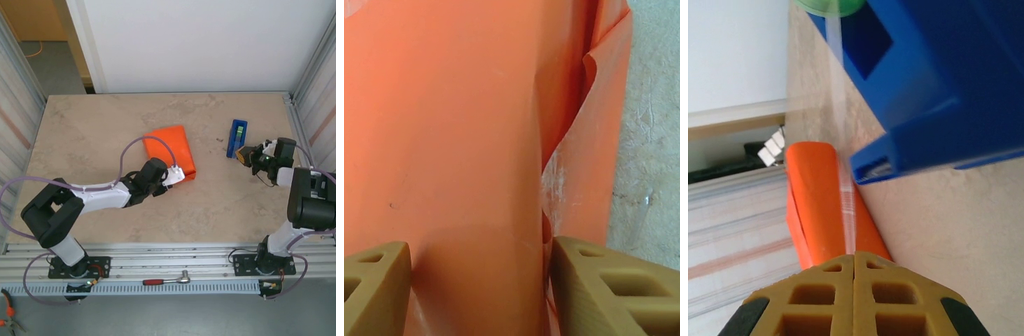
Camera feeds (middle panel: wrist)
What's the spacing between the jaw tips and the bright orange paper at column 404, row 102?
Answer: Approximately 51mm
